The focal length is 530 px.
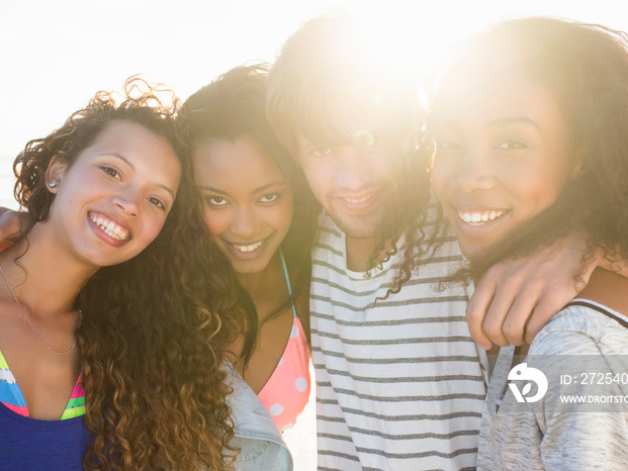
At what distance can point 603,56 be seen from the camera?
6.75 ft

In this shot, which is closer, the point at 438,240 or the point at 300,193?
the point at 438,240

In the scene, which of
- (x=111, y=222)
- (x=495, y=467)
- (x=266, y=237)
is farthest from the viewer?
(x=266, y=237)

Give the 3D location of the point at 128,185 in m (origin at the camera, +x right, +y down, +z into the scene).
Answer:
(-0.94, -0.25, 2.71)

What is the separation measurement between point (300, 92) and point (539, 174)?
1358mm

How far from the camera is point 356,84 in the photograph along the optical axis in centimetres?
281

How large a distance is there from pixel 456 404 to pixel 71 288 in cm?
202

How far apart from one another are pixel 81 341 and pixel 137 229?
639 mm

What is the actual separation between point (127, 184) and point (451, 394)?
190cm

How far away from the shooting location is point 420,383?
252cm

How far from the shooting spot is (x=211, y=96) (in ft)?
10.4

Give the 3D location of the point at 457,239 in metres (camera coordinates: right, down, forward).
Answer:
(0.69, 0.02, 2.53)

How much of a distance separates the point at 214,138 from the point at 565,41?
6.00 ft

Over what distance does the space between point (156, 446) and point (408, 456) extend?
1.28 m

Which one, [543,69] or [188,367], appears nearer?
[543,69]

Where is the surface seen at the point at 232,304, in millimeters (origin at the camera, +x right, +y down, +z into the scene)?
(-468, 396, 3039)

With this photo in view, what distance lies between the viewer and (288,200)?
3.14 m

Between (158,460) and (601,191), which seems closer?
(601,191)

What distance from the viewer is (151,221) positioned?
9.01ft

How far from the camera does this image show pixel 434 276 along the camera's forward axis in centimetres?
262

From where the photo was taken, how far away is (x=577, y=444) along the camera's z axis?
1.56 meters

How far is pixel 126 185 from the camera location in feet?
8.86

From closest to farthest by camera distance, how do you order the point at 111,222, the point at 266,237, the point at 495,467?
the point at 495,467, the point at 111,222, the point at 266,237
